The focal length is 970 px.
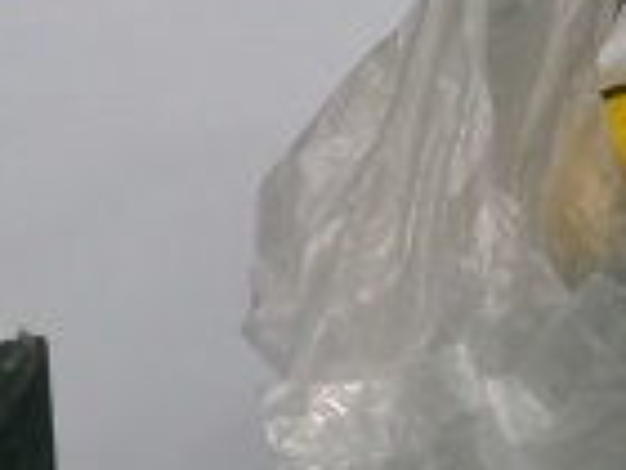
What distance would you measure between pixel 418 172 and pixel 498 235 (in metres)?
0.022

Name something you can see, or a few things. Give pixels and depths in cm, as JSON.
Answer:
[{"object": "bag", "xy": [431, 364], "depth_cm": 11.6}]

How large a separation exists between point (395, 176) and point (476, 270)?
0.029m

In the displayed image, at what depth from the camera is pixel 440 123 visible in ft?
0.476

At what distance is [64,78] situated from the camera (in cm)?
36.7

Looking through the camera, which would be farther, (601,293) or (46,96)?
(46,96)

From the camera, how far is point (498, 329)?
0.113 meters

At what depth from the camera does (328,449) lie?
11.8cm

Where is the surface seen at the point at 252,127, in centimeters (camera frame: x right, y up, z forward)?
(-2.2, 3.8, 35.4)

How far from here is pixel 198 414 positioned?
242mm

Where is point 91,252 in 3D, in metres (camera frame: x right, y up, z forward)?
(-0.066, -0.006, 0.288)

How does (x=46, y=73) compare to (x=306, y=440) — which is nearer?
(x=306, y=440)

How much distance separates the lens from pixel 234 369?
0.257 meters

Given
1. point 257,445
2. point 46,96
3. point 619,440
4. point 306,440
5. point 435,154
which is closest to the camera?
point 619,440

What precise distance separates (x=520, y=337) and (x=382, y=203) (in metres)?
0.040

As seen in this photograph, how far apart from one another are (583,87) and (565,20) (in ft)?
0.043

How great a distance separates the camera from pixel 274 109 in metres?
0.368

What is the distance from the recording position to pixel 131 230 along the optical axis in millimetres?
298
